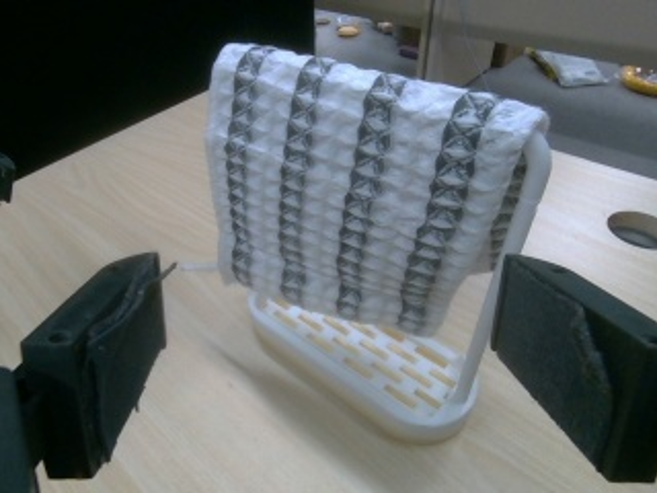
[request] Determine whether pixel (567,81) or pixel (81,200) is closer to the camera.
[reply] pixel (81,200)
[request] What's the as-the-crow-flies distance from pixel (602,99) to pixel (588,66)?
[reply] ~24.8 cm
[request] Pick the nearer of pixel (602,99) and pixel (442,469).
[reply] pixel (442,469)
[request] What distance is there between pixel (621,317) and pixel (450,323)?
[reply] ~26.7 cm
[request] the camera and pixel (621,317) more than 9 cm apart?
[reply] no
